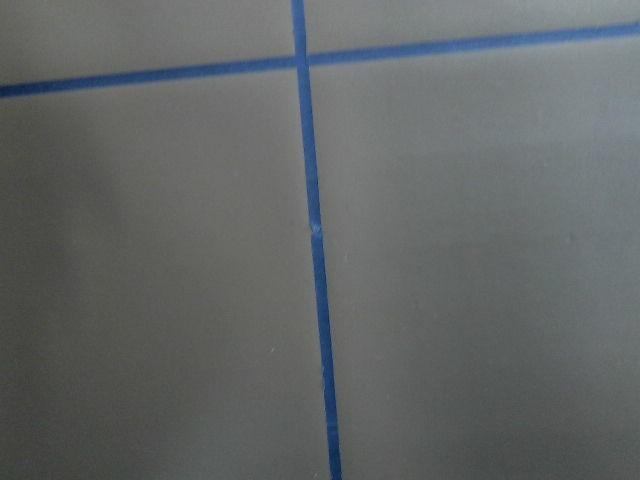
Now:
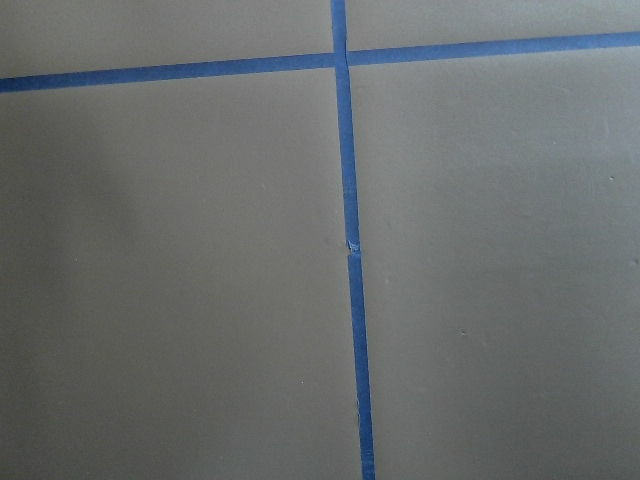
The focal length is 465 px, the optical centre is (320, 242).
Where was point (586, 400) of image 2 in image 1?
[532, 366]
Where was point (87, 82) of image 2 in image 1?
[83, 86]
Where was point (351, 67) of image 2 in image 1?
[311, 68]
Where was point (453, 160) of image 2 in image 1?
[403, 148]
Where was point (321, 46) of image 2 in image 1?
[284, 50]
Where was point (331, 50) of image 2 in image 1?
[293, 53]
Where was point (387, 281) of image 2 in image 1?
[346, 257]
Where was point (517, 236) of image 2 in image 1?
[462, 216]
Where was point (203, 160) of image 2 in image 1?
[183, 152]
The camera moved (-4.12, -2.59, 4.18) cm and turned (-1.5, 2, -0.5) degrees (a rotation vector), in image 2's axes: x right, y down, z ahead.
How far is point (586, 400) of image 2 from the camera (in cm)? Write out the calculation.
Match in image 1: (532, 366)
Lens distortion: small
Without the rotation = (532, 366) rotated by (1.5, -2, 0.5) degrees = (510, 353)
Parallax in x = 510 - 586 = -76 px
Pixels from centre = 510 - 320 = 190 px
Depth = (focal length * move right - pixels from centre * move ahead) / parallax = (465 * (-4.12) - 190 * 4.18) / (-76) = (-1915.8 - 794.2) / (-76) = -2710 / (-76) = 35.7 cm
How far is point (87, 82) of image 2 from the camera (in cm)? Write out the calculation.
Match in image 1: (83, 86)
Lens distortion: small
Without the rotation = (83, 86) rotated by (1.5, -2, 0.5) degrees = (61, 67)
Parallax in x = 61 - 87 = -26 px
Pixels from centre = 61 - 320 = -259 px
Depth = (focal length * move right - pixels from centre * move ahead) / parallax = (465 * (-4.12) - (-259) * 4.18) / (-26) = (-1915.8 - (-1082.62)) / (-26) = -833.18 / (-26) = 32.0 cm
